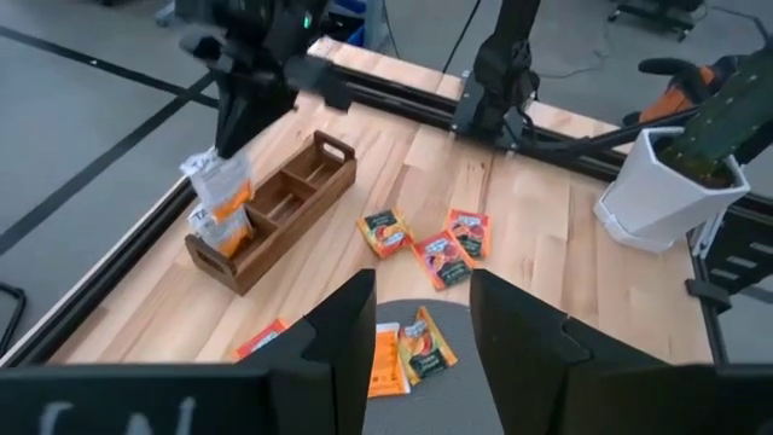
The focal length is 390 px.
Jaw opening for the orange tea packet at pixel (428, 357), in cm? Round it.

~6 centimeters.

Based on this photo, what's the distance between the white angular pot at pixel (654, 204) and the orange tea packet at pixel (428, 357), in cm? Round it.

~38 centimeters.

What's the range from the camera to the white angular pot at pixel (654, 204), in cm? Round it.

~53 centimeters.

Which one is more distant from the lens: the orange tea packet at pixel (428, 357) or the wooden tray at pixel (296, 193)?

The wooden tray.

